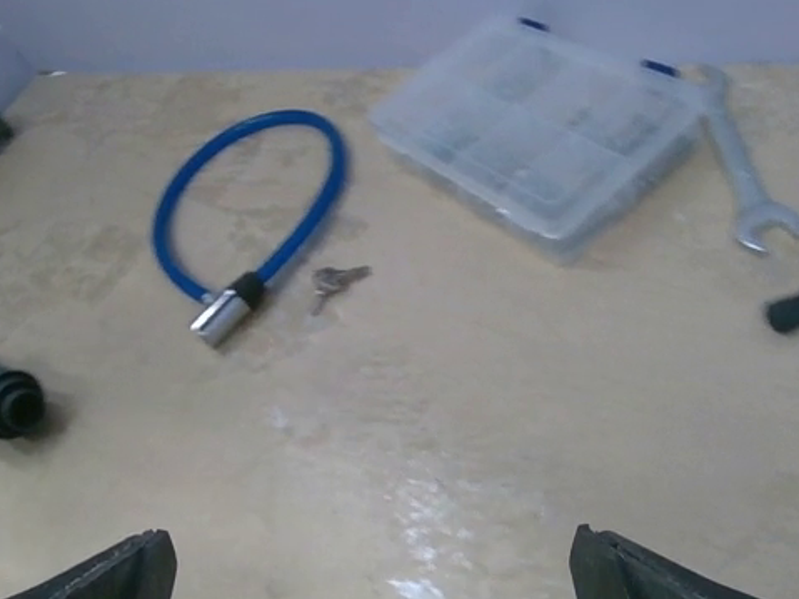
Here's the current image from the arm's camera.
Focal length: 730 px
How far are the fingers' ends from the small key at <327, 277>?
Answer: about 387 mm
